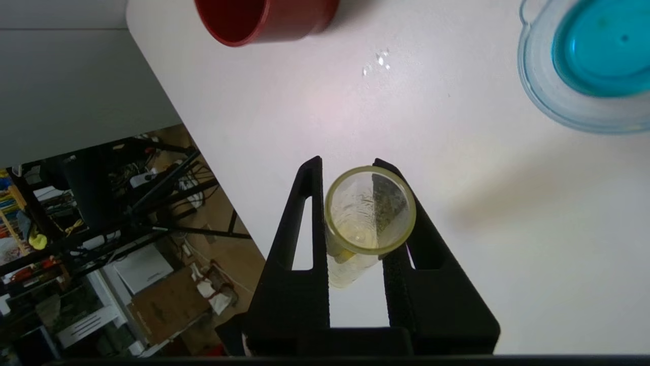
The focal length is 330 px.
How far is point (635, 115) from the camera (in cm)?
17.7
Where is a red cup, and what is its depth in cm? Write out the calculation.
Pixel: (242, 22)
Edges: (203, 23), (328, 23)
Apparent size = 328 − 203 = 125 px
True size ≈ 10.0 cm
Distance = focal length × true size ÷ apparent size = 330 × 10.0 ÷ 125 = 26.4 cm
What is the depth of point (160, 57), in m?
0.46
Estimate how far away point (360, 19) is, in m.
0.27
